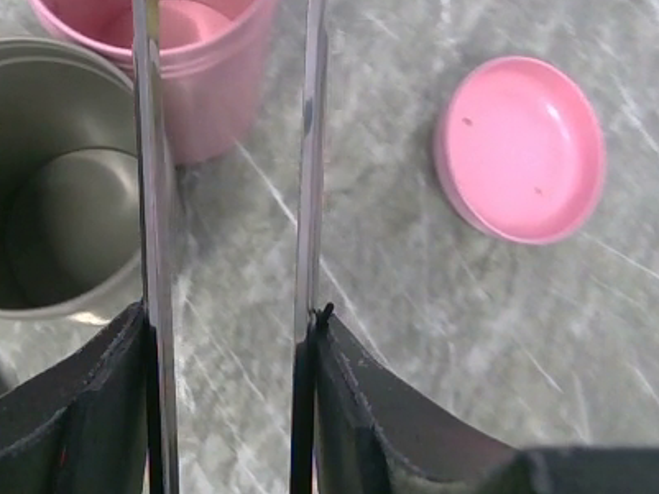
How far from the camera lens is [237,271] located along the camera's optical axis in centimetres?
38.2

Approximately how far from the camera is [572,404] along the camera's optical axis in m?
0.409

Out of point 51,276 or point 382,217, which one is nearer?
point 51,276

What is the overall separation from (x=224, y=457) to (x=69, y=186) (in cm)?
18.3

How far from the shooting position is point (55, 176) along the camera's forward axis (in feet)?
1.199

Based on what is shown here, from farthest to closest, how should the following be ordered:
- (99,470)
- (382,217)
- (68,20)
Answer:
1. (382,217)
2. (68,20)
3. (99,470)

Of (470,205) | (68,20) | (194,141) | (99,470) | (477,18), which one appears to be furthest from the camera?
(477,18)

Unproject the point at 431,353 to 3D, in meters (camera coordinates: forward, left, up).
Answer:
(0.397, -0.060, -0.064)

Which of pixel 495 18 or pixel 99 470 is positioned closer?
pixel 99 470

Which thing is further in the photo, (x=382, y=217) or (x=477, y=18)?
(x=477, y=18)

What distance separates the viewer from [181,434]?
364 mm

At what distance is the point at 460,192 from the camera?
0.372m

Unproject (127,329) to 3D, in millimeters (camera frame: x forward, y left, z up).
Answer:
(122, 40, -16)

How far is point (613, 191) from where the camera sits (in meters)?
0.433

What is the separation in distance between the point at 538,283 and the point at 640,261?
0.231 feet

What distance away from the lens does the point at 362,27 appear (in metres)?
0.417

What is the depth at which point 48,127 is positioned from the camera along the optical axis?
0.301 meters

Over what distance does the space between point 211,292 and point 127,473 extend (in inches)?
11.16

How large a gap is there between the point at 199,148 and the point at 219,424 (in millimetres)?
159

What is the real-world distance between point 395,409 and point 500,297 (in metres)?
0.334

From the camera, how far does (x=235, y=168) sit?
390 millimetres

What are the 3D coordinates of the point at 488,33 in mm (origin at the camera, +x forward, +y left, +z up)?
(433, -103, 140)

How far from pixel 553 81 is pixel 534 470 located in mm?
412
